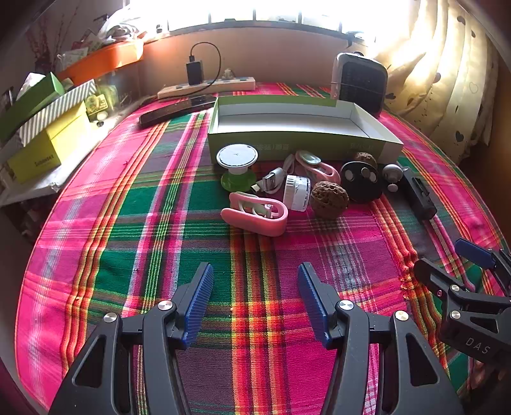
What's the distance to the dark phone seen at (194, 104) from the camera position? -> 31.8 cm
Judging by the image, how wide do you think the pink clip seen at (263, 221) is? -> 2.5 cm
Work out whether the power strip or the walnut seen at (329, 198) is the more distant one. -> The power strip
